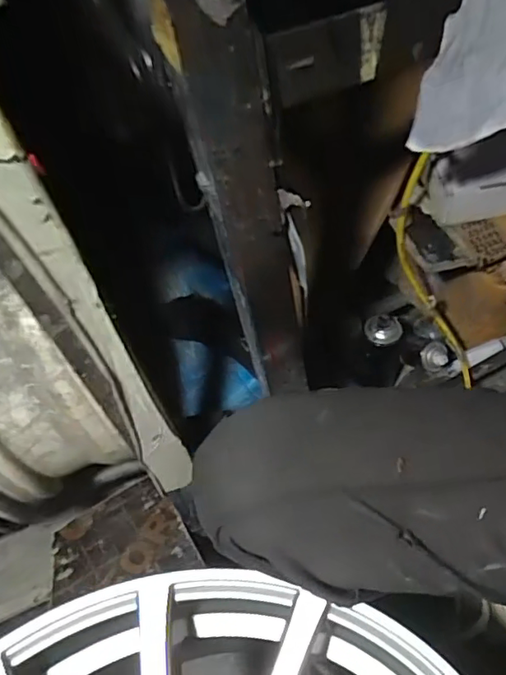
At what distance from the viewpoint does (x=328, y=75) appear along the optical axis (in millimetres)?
428

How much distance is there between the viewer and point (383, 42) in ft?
1.40

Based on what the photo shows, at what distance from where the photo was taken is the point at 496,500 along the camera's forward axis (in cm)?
33.7

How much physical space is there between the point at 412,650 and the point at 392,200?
0.58 metres

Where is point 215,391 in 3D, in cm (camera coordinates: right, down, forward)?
(-4.0, 7.8, 70.5)

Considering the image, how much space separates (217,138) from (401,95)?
0.39 meters

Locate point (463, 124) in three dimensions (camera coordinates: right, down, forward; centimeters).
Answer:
(19.8, -18.6, 51.2)

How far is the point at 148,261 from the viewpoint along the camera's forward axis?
880mm

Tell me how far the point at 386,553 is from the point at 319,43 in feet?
1.14

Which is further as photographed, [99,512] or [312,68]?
[99,512]

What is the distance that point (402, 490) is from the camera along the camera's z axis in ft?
1.07

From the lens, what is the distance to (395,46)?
43.4 cm

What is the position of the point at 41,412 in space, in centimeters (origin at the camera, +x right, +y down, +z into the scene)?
(-20.5, 8.8, 59.7)

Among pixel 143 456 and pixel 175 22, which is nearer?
pixel 175 22

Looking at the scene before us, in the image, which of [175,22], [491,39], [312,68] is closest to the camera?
[175,22]

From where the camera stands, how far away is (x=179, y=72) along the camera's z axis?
39.8cm

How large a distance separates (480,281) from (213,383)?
423 mm

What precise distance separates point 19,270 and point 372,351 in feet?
1.98

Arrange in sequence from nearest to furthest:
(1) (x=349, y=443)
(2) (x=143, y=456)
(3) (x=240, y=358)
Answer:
(1) (x=349, y=443) < (2) (x=143, y=456) < (3) (x=240, y=358)

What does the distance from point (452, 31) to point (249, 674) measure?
24.26 inches

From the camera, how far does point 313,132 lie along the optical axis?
0.72 metres

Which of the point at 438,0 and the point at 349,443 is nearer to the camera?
the point at 349,443

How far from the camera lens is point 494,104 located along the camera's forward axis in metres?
0.51
